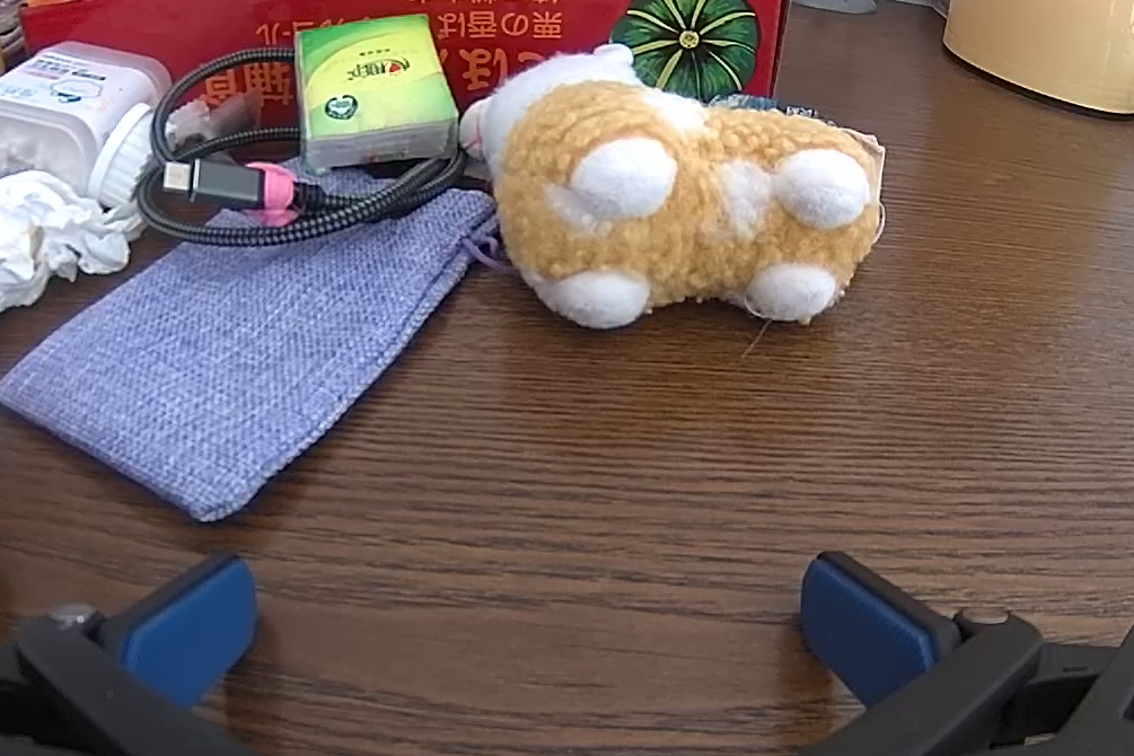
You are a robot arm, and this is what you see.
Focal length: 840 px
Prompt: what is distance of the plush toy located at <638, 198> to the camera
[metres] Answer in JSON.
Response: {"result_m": 0.189}

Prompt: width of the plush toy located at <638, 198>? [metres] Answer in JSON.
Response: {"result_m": 0.061}

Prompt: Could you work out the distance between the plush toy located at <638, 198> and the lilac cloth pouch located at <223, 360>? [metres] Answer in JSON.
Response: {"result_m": 0.110}

